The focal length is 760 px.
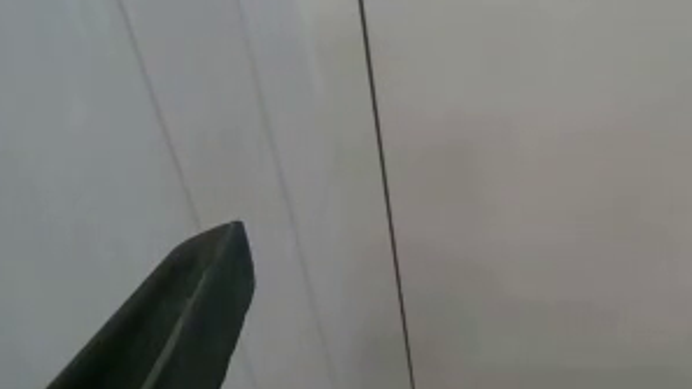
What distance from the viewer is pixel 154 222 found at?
294 millimetres

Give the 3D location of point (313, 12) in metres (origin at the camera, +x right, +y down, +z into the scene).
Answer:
(-0.018, -0.120, 0.534)

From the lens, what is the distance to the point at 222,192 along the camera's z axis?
1.194ft

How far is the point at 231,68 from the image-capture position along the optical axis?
38.7 centimetres

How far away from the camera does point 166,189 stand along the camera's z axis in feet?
1.007

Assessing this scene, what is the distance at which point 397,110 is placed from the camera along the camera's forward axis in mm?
569

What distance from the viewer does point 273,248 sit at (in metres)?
0.431

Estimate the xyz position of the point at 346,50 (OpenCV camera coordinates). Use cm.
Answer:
(0.3, -9.9, 54.6)

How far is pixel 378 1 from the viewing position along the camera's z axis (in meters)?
0.520

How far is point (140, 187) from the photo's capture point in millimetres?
286

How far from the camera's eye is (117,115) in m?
0.274
